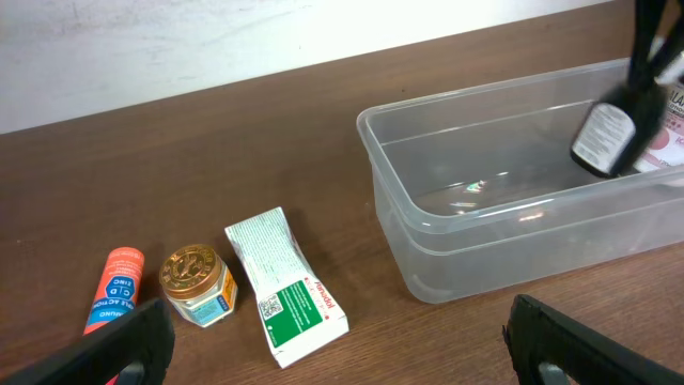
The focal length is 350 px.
Gripper needs to go left or right to reach the container at [499, 217]?
Answer:
right
Would the container at [499, 217] remain out ahead of the end effector after it moves 6 cm forward? Answer yes or no.
Answer:
yes
